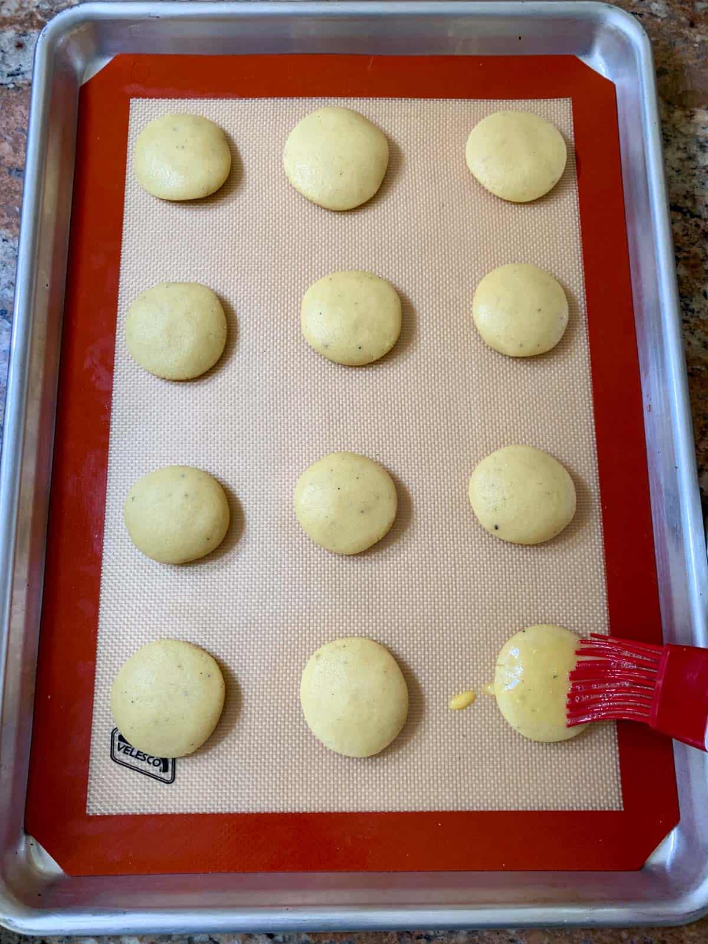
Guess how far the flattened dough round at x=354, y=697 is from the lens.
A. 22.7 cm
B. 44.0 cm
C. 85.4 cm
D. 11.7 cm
B
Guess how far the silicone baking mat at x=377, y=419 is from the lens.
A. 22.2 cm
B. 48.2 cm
B
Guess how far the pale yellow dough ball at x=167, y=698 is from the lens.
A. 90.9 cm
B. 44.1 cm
B
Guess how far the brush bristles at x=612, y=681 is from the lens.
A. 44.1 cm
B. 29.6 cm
A
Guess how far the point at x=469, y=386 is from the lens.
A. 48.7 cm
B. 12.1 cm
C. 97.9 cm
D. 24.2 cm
A
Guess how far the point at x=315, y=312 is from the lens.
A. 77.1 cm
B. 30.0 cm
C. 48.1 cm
C
